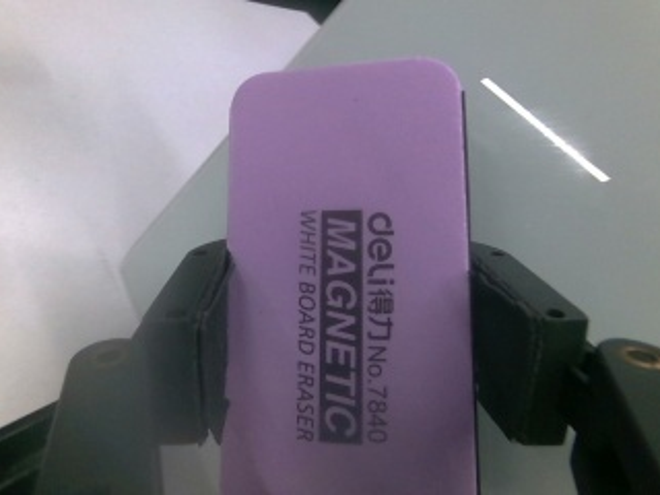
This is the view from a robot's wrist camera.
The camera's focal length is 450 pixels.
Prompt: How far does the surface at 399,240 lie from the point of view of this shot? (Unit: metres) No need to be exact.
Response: 0.08 m

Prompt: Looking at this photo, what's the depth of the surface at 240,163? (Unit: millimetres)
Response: 88 mm

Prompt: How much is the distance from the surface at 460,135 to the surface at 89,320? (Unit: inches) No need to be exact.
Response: 6 in

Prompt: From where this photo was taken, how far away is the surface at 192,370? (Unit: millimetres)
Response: 67 mm

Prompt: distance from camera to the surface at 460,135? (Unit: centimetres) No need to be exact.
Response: 8 cm

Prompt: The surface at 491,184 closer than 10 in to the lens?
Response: Yep

